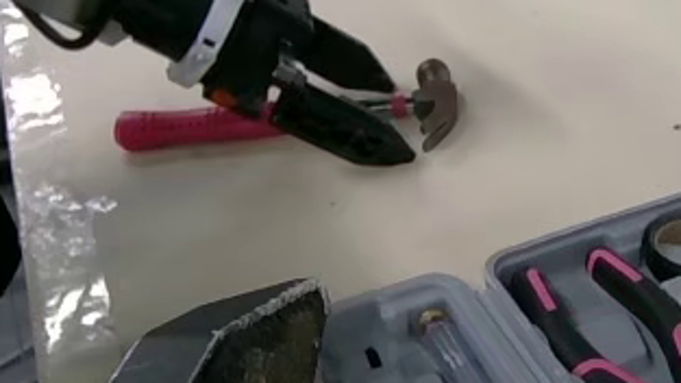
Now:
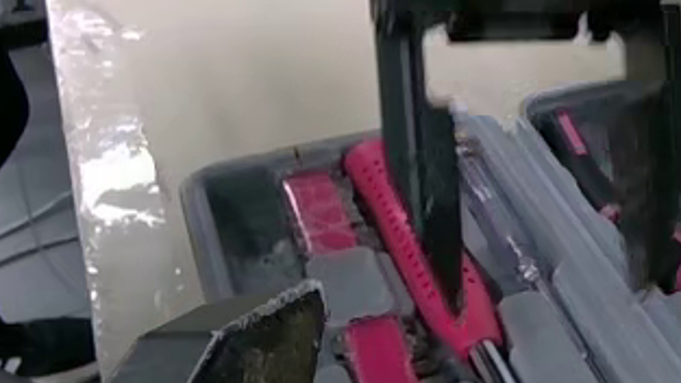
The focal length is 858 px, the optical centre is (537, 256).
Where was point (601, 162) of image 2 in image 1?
[571, 317]
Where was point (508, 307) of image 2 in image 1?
out of view
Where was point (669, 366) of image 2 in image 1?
out of view
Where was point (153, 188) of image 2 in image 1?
hidden
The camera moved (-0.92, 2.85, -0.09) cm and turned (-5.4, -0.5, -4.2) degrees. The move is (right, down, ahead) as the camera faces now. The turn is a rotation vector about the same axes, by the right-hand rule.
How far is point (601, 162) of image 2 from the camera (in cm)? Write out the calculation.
Same point in image 1: (571, 317)
Lens distortion: small
With the camera's turn undone = (571, 317) rotated by (5.4, 0.5, 4.2) degrees = (577, 239)
Shift in y = 239 - 162 = 77 px
Pixels from centre = 239 - 256 = -17 px
Depth = (focal length × move down - pixels from centre × move ahead) / shift = (858 × 2.85 - (-17) × (-0.09)) / 77 = (2445.3 - 1.53) / 77 = 2443.77 / 77 = 31.7 cm
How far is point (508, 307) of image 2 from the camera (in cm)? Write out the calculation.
Same point in image 1: out of view, so can't triangulate
Estimated depth ≈ 27.0 cm
